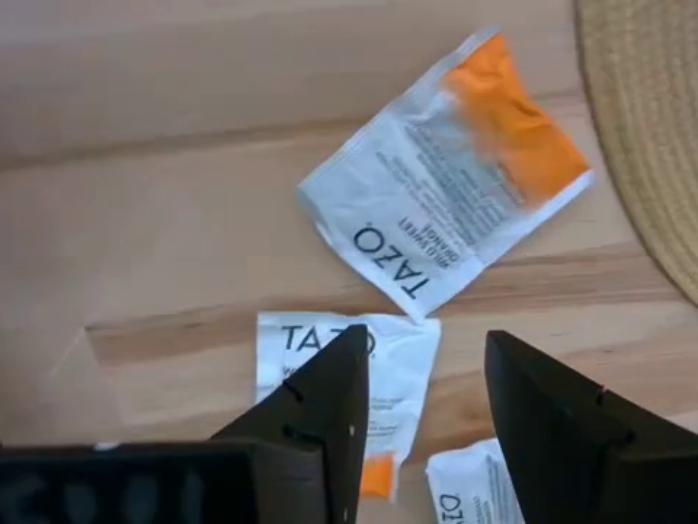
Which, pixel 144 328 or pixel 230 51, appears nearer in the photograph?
pixel 230 51

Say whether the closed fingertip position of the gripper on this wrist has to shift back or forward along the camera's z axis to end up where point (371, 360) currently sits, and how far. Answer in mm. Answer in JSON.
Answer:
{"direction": "forward", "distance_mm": 66}

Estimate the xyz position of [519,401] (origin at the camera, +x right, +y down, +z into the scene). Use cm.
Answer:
(3.1, 2.5, 8.2)

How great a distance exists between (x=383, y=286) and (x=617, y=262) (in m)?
0.09

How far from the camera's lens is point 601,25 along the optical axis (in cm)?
13.7

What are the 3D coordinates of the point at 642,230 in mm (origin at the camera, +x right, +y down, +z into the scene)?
(108, -11, 163)

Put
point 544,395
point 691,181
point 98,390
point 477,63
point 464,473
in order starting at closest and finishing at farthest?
point 544,395, point 477,63, point 691,181, point 98,390, point 464,473

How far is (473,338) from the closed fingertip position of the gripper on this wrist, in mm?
76

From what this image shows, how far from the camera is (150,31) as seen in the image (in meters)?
0.14

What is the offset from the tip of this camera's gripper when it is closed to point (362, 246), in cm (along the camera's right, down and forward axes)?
(-1.5, -2.5, 5.1)

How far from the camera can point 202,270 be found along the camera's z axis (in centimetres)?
16.3

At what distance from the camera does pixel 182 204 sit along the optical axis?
0.508 feet

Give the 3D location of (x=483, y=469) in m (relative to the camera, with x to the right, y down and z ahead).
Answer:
(0.059, 0.091, 0.200)

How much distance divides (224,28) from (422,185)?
73 mm

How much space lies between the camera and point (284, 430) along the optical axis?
0.06m

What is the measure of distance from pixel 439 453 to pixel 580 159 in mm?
130

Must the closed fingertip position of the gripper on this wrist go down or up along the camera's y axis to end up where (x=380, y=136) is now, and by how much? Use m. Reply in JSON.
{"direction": "up", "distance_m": 0.059}

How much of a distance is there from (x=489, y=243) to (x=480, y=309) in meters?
0.03

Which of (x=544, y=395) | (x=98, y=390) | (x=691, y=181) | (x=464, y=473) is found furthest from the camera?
(x=464, y=473)

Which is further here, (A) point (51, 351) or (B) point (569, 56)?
(A) point (51, 351)

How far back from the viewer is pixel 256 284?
16.6 centimetres

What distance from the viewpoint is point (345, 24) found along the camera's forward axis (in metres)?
0.14

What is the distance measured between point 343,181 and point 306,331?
0.06 meters

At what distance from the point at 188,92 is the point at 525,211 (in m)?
0.11

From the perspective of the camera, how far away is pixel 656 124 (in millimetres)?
149

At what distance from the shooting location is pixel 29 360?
17.3 centimetres

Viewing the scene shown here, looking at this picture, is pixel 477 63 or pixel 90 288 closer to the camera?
pixel 477 63
